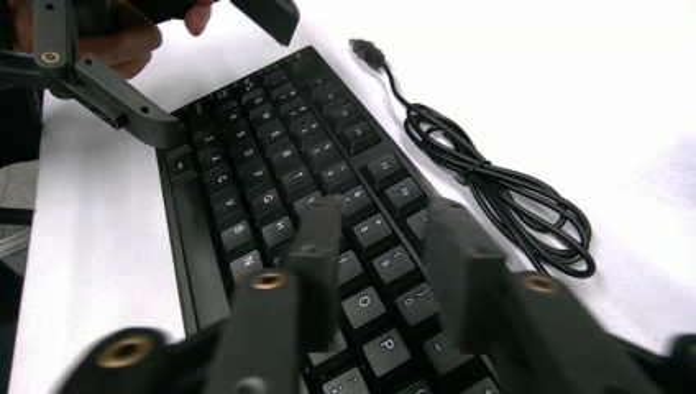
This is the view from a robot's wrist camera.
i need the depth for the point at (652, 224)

The depth is 6.2 inches.

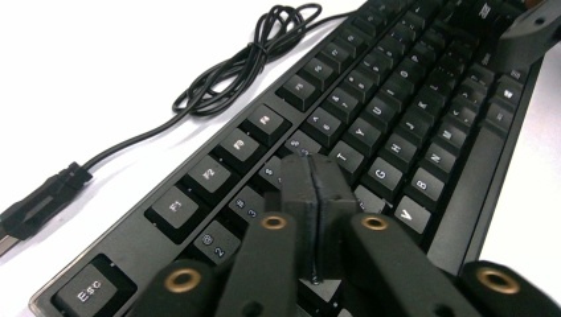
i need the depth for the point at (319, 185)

The depth is 3.3 inches.

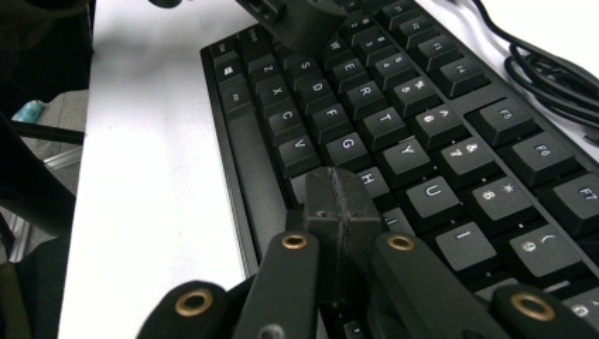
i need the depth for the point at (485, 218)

The depth is 4.0 inches.

